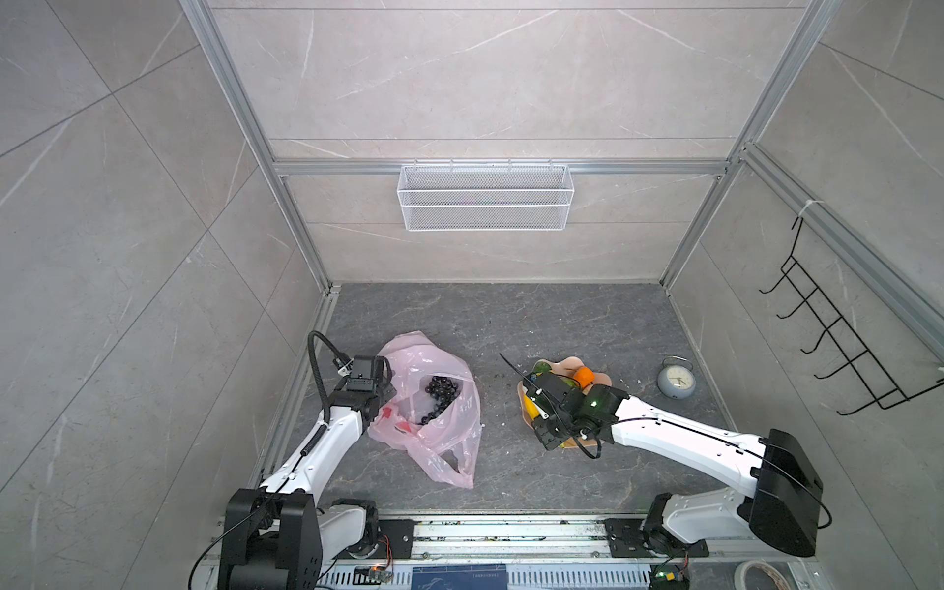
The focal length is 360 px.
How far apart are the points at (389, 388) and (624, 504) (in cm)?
58.4
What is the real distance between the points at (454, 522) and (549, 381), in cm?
41.2
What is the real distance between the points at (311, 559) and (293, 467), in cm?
11.0
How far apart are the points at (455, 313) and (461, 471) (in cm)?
51.7
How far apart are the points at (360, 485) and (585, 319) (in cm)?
77.8
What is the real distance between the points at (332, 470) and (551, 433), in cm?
40.8
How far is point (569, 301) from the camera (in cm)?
118.2
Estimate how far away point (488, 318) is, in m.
1.132
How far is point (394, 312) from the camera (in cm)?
114.9
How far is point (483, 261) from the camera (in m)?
1.193
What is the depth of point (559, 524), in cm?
78.1
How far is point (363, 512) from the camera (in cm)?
64.4
